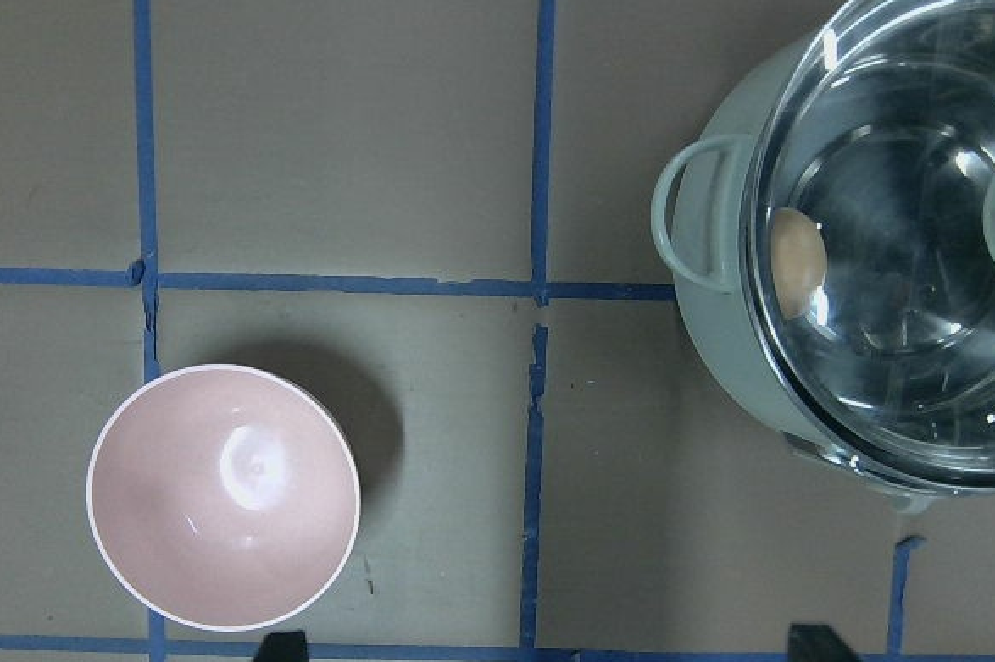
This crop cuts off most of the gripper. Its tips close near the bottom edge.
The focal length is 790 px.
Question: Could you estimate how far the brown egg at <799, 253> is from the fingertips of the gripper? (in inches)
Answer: 12.1

